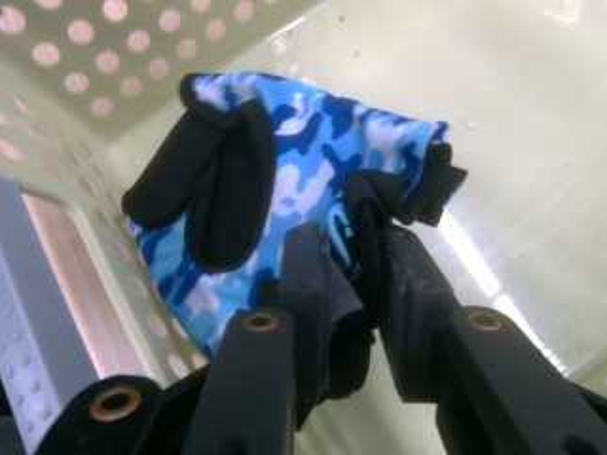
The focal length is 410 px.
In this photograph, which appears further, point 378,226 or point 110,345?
point 110,345

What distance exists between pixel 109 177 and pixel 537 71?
188mm

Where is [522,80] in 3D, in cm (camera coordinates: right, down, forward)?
(9.2, -6.2, 17.2)

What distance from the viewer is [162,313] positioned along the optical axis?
141 mm

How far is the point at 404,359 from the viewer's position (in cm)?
7.2

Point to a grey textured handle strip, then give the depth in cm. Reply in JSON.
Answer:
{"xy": [10, 285], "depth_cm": 9.0}

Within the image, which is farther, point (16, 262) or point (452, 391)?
point (16, 262)

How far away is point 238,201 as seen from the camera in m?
0.099

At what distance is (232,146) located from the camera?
0.107 meters

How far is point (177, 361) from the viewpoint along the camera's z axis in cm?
12.8

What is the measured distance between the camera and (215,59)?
19.1 cm

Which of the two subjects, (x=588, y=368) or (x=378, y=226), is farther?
(x=588, y=368)

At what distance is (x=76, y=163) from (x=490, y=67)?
173 millimetres

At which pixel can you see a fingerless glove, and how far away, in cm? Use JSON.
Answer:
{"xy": [287, 190], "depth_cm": 9.3}

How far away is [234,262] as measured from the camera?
9.7cm

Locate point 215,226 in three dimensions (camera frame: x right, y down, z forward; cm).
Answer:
(-2.2, 0.0, 10.4)

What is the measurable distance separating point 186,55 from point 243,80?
3.53 inches

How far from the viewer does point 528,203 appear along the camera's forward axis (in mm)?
157

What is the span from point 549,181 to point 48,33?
192 mm
